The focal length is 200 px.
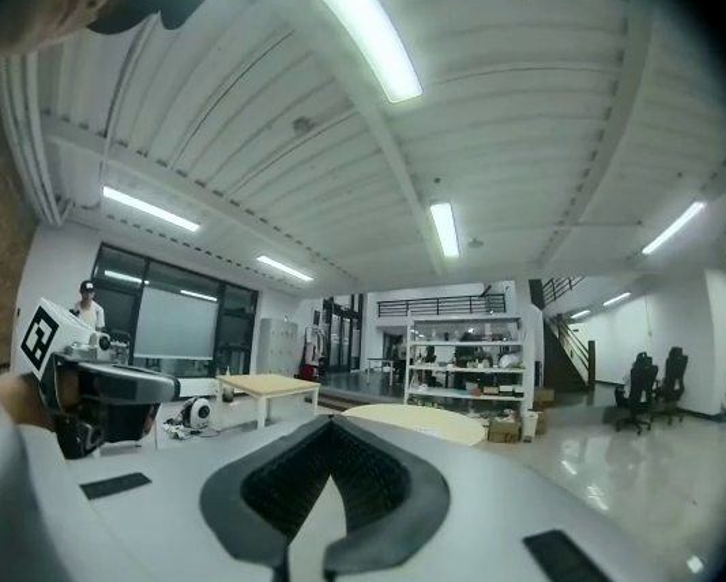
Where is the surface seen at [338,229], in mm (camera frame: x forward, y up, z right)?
(2939, 892, -342)

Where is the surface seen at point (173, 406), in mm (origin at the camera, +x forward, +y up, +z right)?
(2319, -1953, -3242)

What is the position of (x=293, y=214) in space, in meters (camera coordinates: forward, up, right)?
(2.564, 1.024, -0.890)

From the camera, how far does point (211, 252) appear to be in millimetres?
3445

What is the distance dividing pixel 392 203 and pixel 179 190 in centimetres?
240.0

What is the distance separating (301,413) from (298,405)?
21.15 inches

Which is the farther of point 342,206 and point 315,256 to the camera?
point 315,256

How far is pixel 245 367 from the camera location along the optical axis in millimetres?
4333

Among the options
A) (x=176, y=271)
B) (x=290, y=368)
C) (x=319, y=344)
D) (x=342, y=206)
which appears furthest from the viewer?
(x=319, y=344)

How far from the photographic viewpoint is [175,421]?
1.68 m

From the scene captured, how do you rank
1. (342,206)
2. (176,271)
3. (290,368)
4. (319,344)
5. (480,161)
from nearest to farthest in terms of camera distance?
1. (480,161)
2. (342,206)
3. (176,271)
4. (290,368)
5. (319,344)

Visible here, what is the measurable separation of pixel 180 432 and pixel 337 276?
384.6 centimetres

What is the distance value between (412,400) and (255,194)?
3.94 meters

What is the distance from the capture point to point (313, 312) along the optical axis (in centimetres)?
655.1

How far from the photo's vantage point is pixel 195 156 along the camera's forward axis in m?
1.45

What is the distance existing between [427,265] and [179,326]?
5.10 metres

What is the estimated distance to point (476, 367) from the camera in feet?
10.06

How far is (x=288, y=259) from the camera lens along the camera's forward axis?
3.89 metres

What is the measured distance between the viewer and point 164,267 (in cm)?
294.9

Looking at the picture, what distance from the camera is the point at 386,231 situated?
295.7 cm

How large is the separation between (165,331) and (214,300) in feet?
4.20

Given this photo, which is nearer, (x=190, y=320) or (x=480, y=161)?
(x=480, y=161)
